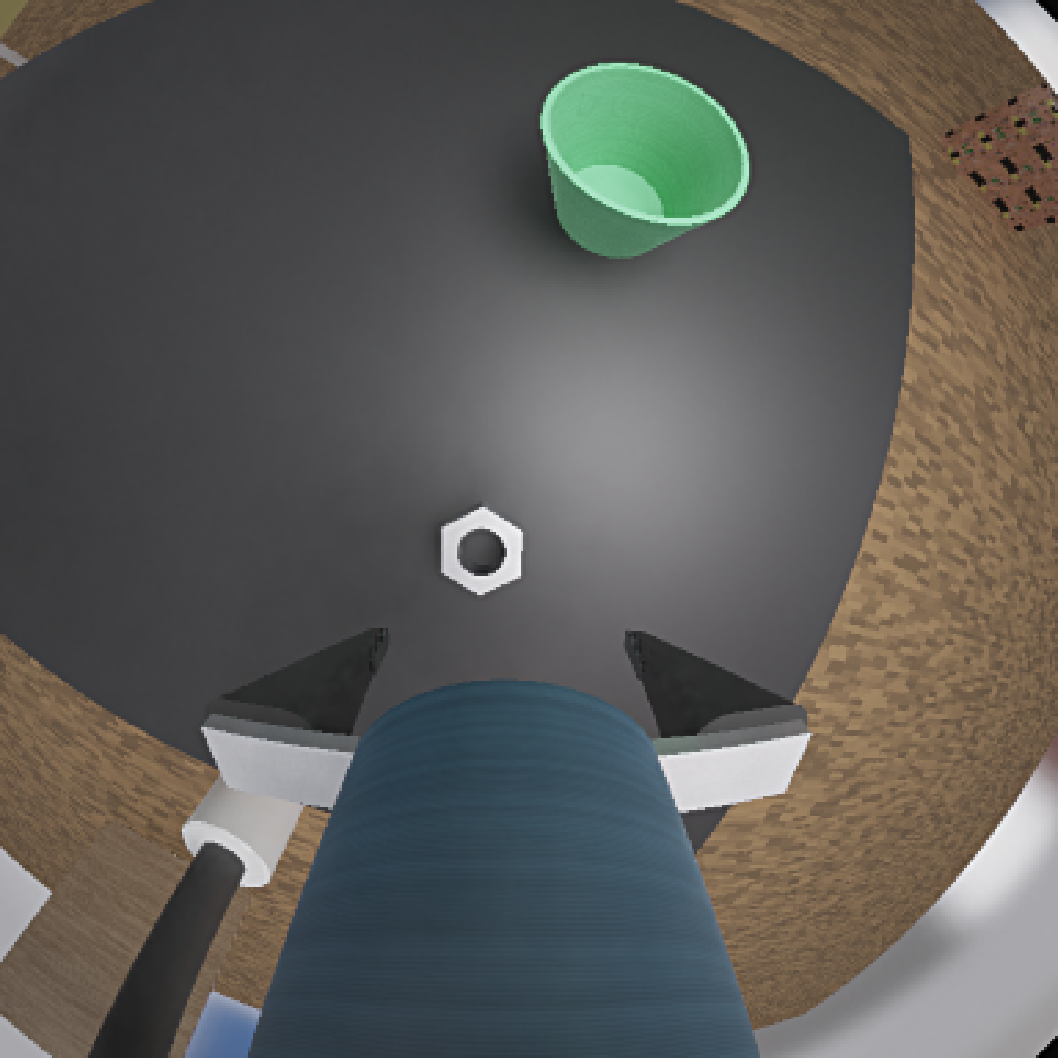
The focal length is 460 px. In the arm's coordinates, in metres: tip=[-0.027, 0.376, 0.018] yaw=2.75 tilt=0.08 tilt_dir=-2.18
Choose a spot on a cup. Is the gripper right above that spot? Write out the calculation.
Cup: at (637, 158)
Spot straight below the gripper: (504, 561)
Offset right in the picture ≈ 0.068 m
Offset up in the picture ≈ 0.218 m
Picture right, in the arm's axes = (cos(yaw), sin(yaw)) = (cos(2.75), sin(2.75)) = (-0.924, 0.382)
Picture up, in the arm's axes = (-sin(yaw), cos(yaw)) = (-0.382, -0.924)
Move = offset right · picture right + offset up · picture up = 0.068 · (-0.924, 0.382) + 0.218 · (-0.382, -0.924) = (-0.146, -0.175) m
Goal = tip + move = (-0.027, 0.376) + (-0.146, -0.175) = (-0.173, 0.201) m
Distance to move = √((-0.146)² + (-0.175)²) = 0.228 m
Lined up (within 0.02 m)? 0.228 ≥ 0.02, so no
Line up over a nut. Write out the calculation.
Nut: at (480, 571)
Spot straight below the gripper: (504, 561)
Offset right in the picture ≈ -0.013 m
Offset up in the picture ≈ -0.008 m
Picture right, in the arm's axes = (cos(yaw), sin(yaw)) = (cos(2.75), sin(2.75)) = (-0.924, 0.382)
Picture up, in the arm's axes = (-sin(yaw), cos(yaw)) = (-0.382, -0.924)
Move = offset right · picture right + offset up · picture up = -0.013 · (-0.924, 0.382) + (-0.008) · (-0.382, -0.924) = (0.015, 0.002) m
Goal = tip + move = (-0.027, 0.376) + (0.015, 0.002) = (-0.012, 0.378) m
Distance to move = √(0.015² + 0.002²) = 0.015 m
Lined up before moving (within 0.02 m)? 0.015 < 0.02, so yes
